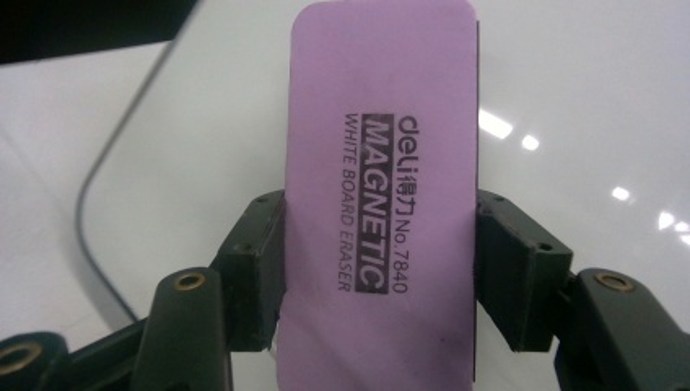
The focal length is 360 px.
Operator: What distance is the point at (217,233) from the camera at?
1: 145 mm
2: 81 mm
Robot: 1: 145 mm
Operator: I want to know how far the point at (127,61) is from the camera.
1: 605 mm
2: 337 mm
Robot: 2: 337 mm
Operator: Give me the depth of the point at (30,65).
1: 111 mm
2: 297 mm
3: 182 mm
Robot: 2: 297 mm
